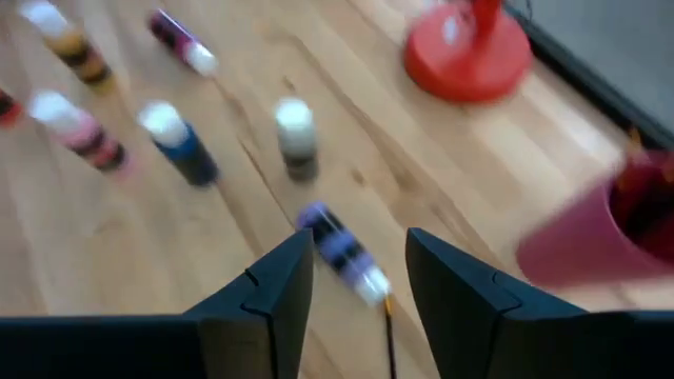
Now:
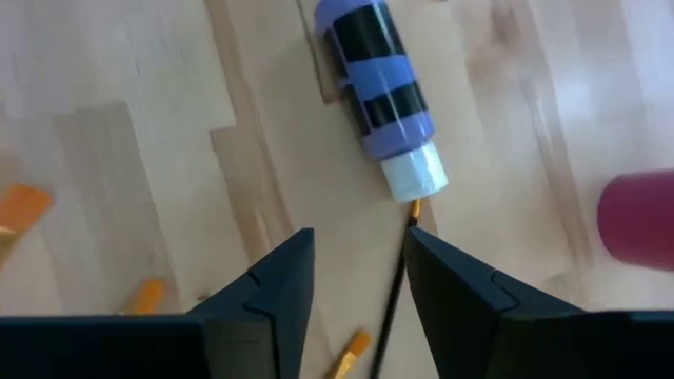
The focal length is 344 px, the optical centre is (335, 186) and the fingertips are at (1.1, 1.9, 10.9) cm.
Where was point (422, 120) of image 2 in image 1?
[364, 258]
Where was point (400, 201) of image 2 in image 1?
[372, 305]
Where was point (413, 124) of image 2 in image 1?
[359, 263]
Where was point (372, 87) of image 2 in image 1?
[332, 251]
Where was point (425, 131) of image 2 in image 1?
[368, 263]
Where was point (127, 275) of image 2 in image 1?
out of view
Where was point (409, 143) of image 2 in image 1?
[362, 273]
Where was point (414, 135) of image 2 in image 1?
[362, 268]
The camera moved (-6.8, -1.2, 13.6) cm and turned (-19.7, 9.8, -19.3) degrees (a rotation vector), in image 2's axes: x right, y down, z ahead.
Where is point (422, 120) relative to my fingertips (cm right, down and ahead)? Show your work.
In image 1: (364, 258)
Lens distortion: small
Corrected for the turn = (364, 258) rotated by (19.7, -9.8, 19.3) degrees = (300, 136)
Shift in x = 300 - 422 = -122 px
Pixels from centre = 300 - 335 = -35 px
Depth = (focal length · move right - pixels from centre · move ahead) / shift = (344 · (-6.8) - (-35) · 13.6) / (-122) = (-2339.2 - (-476)) / (-122) = -1863.2 / (-122) = 15.3 cm
Right of the camera = (x - centre x) · depth / focal length = (422 - 335) · 15.3 / 344 = 3.9 cm
Down from the camera = (y - centre y) · depth / focal length = (120 - 186) · 15.3 / 344 = -2.9 cm
From the fingertips = (right, down, depth) - fingertips = (3.9, -2.9, 15.3) - (1.1, 1.9, 10.9) = (2.8, -4.8, 4.4) cm
If I closed now, would that point be between the fingertips? no
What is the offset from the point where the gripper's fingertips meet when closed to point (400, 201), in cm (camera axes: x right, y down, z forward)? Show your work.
In image 1: (372, 305)
Lens distortion: small
Corrected for the turn = (372, 305) rotated by (19.7, -9.8, 19.3) degrees = (293, 180)
Shift in x = 293 - 400 = -107 px
Pixels from centre = 293 - 335 = -42 px
Depth = (focal length · move right - pixels from centre · move ahead) / shift = (344 · (-6.8) - (-42) · 13.6) / (-107) = (-2339.2 - (-571.2)) / (-107) = -1768 / (-107) = 16.5 cm
Right of the camera = (x - centre x) · depth / focal length = (400 - 335) · 16.5 / 344 = 3.1 cm
Down from the camera = (y - centre y) · depth / focal length = (201 - 186) · 16.5 / 344 = 0.7 cm
From the fingertips = (right, down, depth) - fingertips = (3.1, 0.7, 16.5) - (1.1, 1.9, 10.9) = (2.0, -1.2, 5.6) cm
If I closed now, would that point be between the fingertips? no
